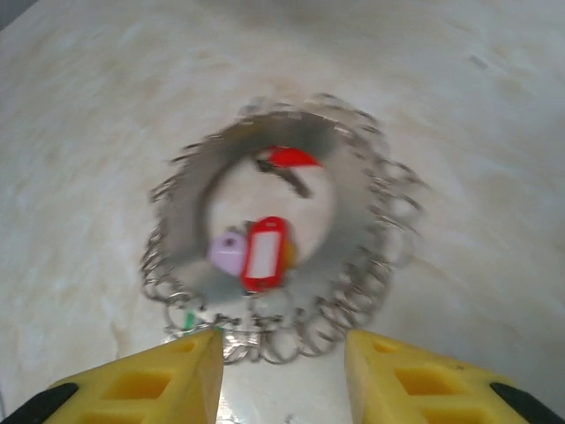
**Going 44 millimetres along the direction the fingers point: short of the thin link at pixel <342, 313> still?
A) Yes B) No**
A) Yes

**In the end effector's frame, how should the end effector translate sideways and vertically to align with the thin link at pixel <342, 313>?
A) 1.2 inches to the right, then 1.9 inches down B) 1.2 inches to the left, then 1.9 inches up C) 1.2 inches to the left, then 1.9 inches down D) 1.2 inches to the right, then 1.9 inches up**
A) 1.2 inches to the right, then 1.9 inches down

